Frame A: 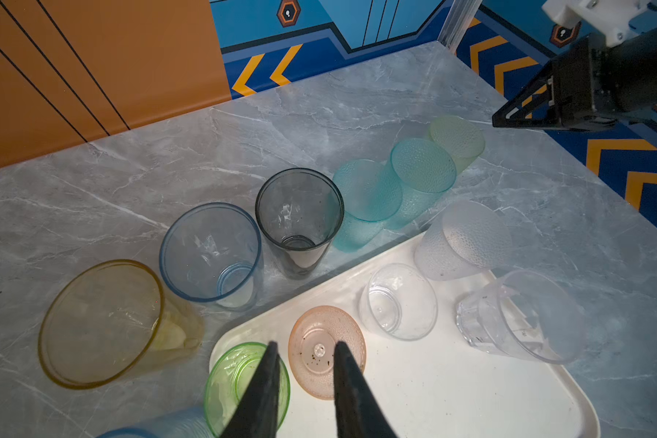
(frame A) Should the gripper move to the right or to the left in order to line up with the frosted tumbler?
Right.

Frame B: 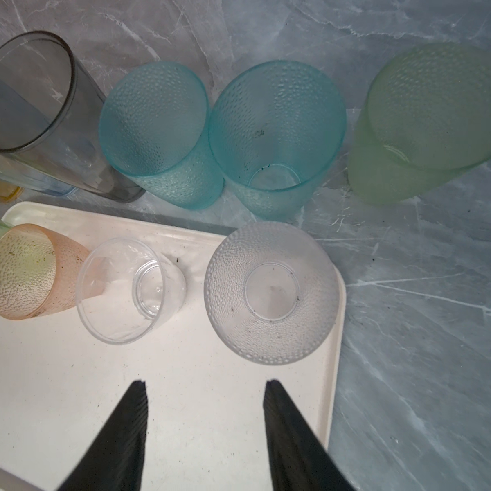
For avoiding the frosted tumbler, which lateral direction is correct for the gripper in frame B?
Right.

